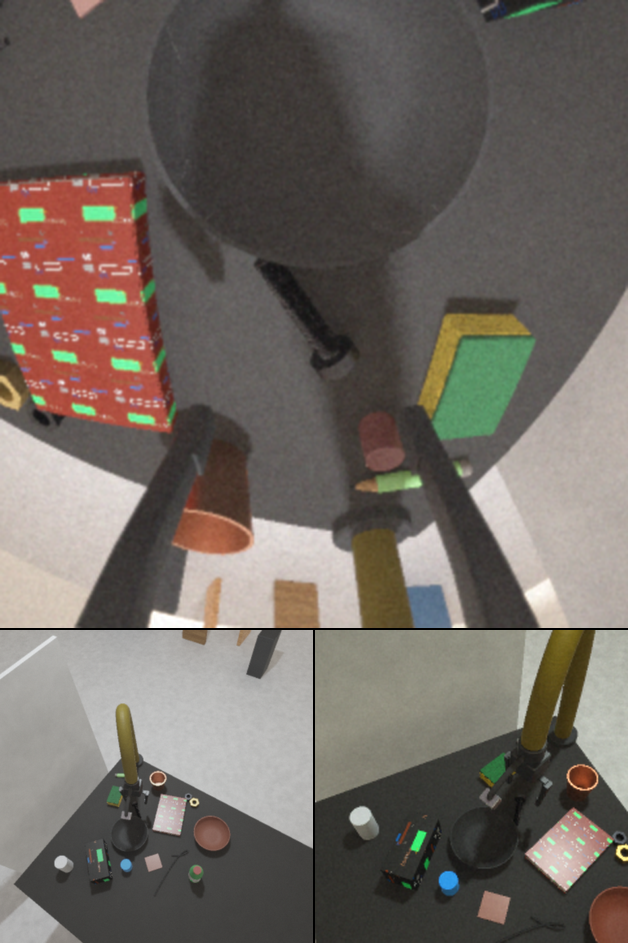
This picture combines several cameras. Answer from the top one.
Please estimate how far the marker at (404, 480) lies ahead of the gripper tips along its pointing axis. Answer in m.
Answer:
0.082 m ahead.
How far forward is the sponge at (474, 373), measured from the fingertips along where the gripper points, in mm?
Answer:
That'd be 60 mm.
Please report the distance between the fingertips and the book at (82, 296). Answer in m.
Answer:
Approximately 0.158 m.
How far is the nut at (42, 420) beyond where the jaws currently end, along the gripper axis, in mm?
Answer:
Around 71 mm forward.
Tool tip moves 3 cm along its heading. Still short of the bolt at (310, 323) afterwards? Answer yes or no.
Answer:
Yes.
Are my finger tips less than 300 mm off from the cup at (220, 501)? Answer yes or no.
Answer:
Yes.
